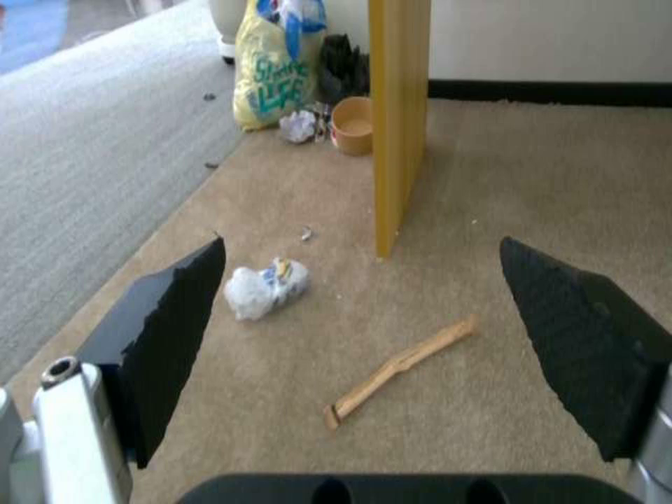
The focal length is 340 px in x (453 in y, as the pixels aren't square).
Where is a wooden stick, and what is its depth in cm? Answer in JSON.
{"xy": [398, 370], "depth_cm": 50.4}
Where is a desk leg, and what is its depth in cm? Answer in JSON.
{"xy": [398, 127], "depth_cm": 62.1}
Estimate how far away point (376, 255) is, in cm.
67.5
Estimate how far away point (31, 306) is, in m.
0.71
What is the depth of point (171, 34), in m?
2.39
